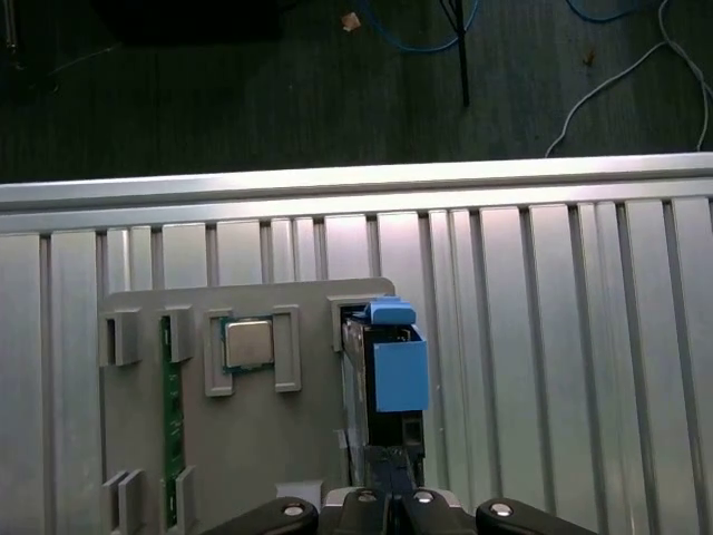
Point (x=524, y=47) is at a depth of 48.2 in.
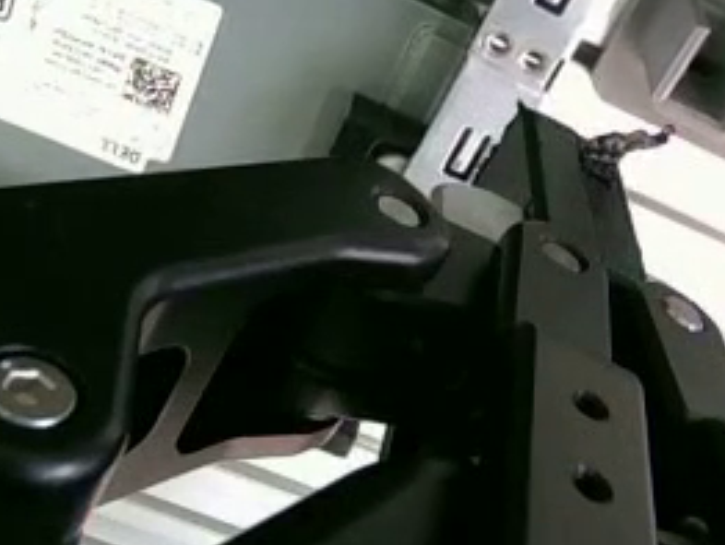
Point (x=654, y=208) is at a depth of 15.8 in.
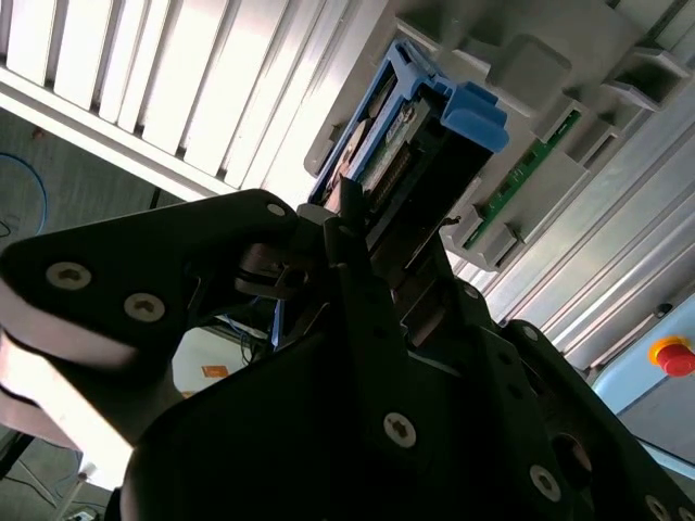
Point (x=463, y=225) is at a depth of 14.7 in.
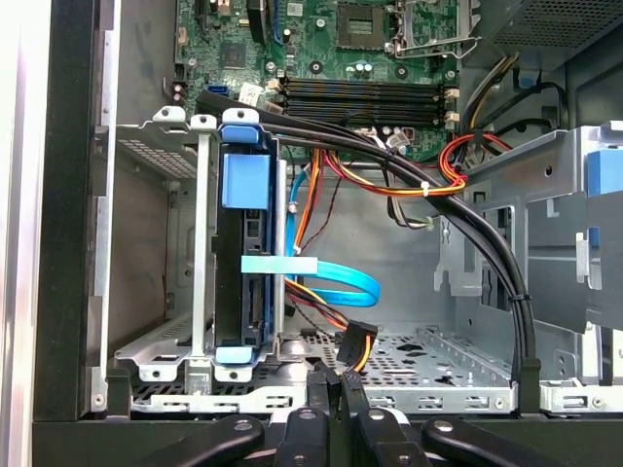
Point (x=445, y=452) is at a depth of 3.9 in.
